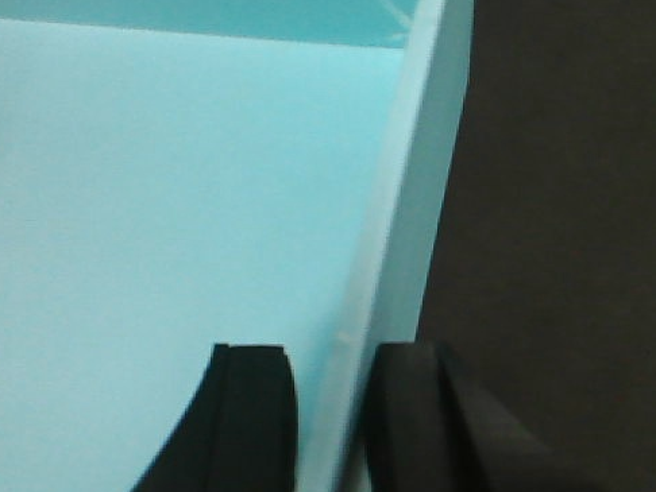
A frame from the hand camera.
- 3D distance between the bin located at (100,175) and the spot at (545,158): 18.1 inches.
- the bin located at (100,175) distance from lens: 8.7 inches.
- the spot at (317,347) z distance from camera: 9.2 inches.
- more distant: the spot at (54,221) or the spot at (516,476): The spot at (54,221).
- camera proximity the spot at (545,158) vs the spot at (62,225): The spot at (62,225).
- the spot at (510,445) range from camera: 3.4 inches.
